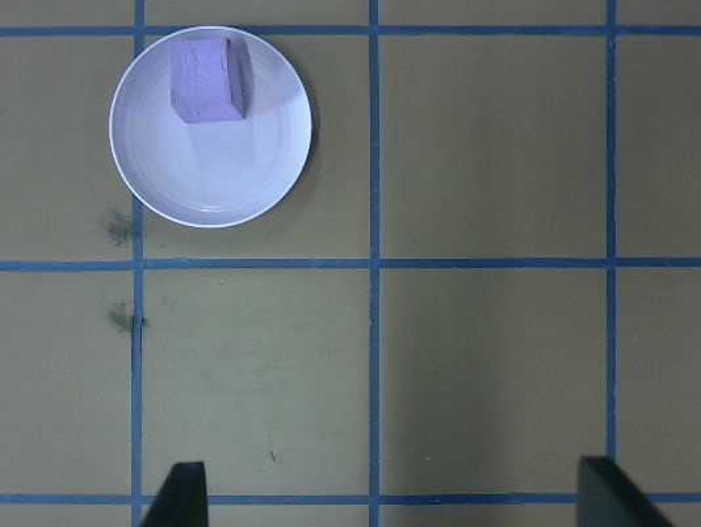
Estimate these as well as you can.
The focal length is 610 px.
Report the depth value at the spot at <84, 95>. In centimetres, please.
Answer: It's roughly 61.6 centimetres from the lens.
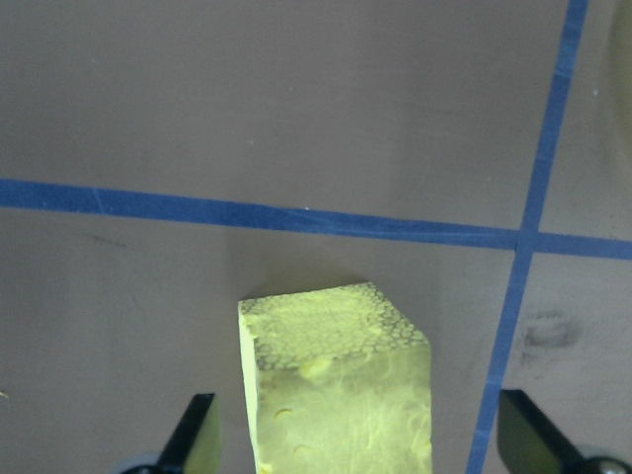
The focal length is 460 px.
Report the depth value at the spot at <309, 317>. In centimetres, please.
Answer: It's roughly 17.1 centimetres from the lens.
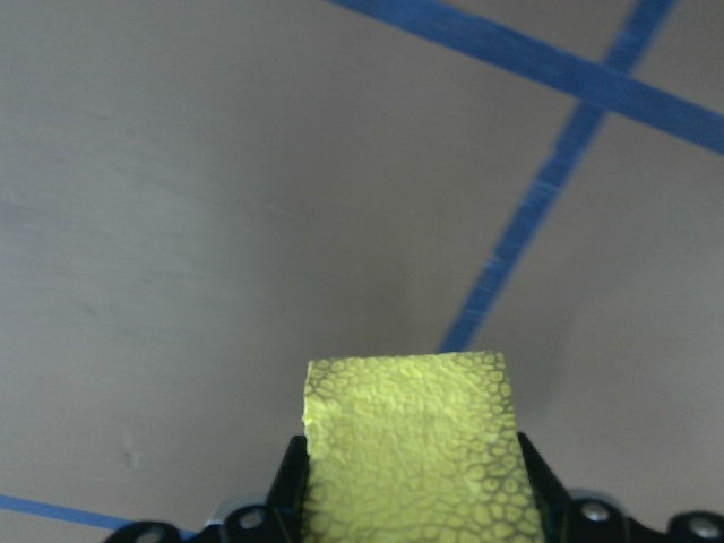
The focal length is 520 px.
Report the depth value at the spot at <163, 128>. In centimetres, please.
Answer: It's roughly 15.2 centimetres from the lens.
